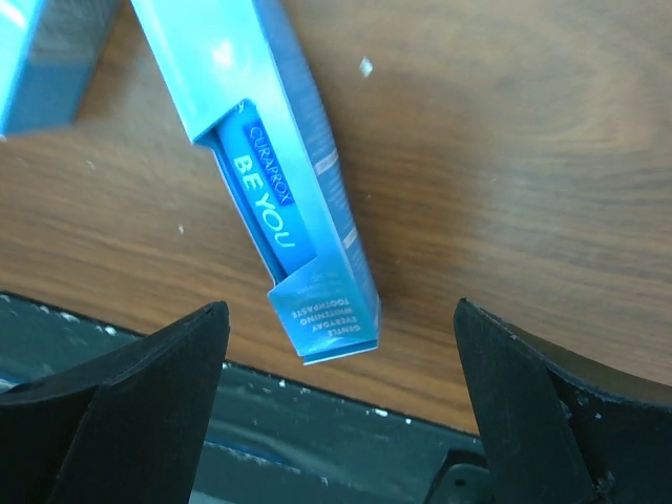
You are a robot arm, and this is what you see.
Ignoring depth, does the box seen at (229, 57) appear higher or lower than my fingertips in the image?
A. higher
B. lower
A

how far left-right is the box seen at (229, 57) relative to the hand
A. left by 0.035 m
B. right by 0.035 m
A

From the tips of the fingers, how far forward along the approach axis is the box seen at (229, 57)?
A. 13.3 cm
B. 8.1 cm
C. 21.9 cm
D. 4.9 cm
D

